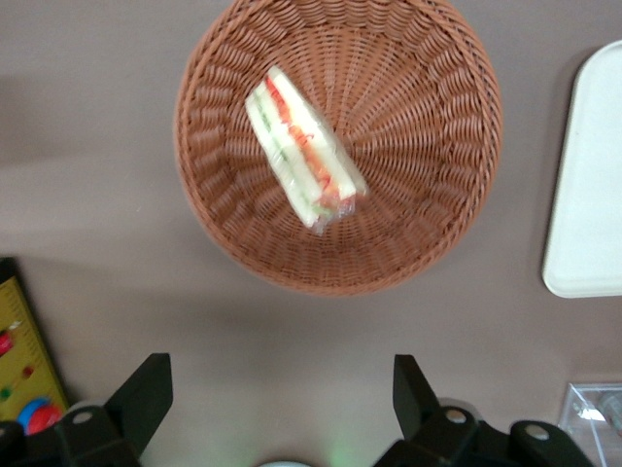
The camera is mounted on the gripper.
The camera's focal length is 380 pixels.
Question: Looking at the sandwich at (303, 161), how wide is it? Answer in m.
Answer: 0.057 m

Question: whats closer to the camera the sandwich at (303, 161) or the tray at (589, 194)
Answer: The sandwich

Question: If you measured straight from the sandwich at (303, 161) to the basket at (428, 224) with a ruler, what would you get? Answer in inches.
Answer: 6.5 in

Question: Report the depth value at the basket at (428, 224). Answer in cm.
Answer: 38.8 cm

